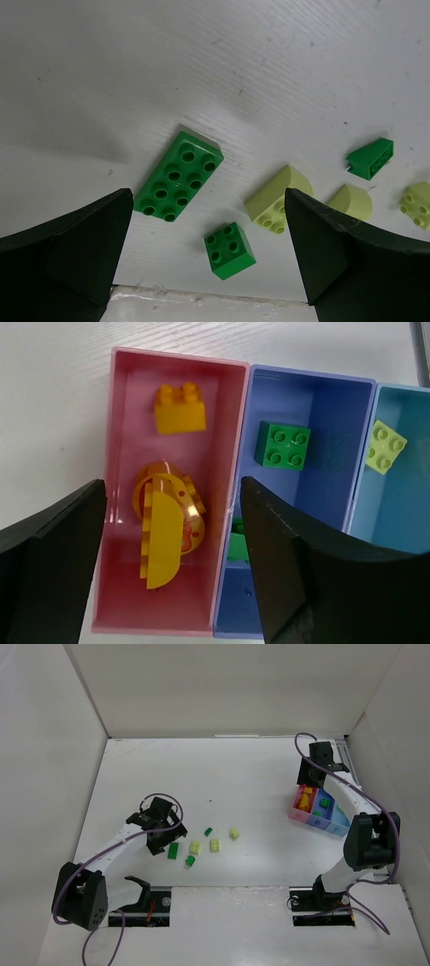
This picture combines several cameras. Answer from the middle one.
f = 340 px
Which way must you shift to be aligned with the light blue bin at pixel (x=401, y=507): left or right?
Right
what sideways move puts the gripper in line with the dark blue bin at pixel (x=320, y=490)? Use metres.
0.100 m to the right
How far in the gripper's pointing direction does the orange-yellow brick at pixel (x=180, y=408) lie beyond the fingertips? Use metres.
Approximately 0.074 m
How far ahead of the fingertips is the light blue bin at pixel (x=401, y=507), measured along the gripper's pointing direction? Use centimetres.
Approximately 4.4 cm
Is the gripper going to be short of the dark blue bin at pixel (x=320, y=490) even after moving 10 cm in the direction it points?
No
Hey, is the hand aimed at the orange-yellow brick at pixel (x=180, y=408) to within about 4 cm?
Yes
